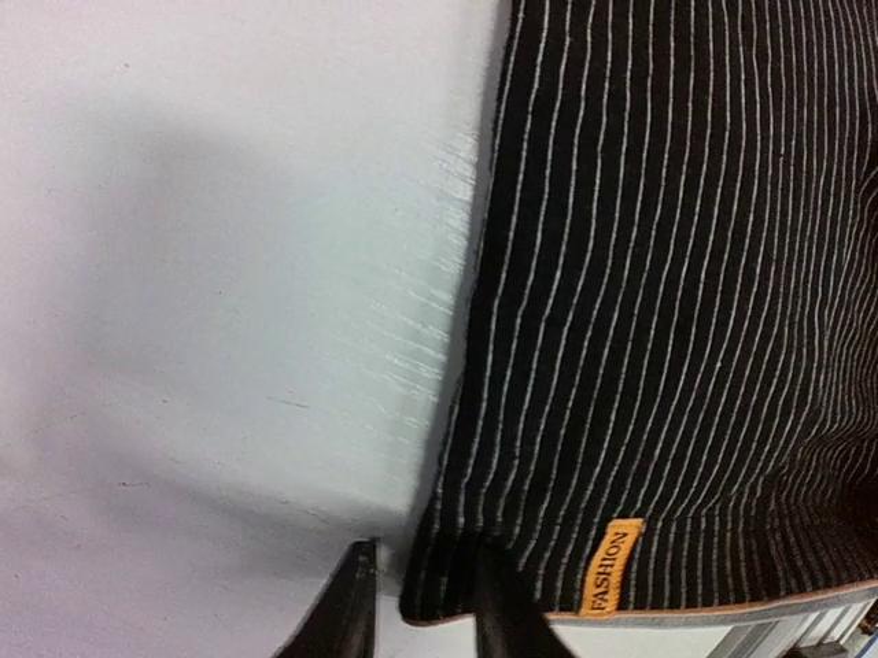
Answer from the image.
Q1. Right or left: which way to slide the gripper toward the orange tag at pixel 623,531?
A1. right

